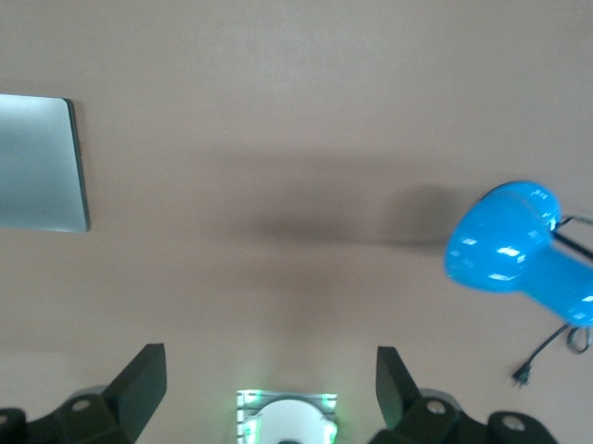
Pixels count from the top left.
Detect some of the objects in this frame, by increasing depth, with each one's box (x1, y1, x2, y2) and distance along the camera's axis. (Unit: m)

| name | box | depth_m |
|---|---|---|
| blue desk lamp | [445, 181, 593, 327] | 0.338 |
| silver laptop | [0, 94, 89, 232] | 0.565 |

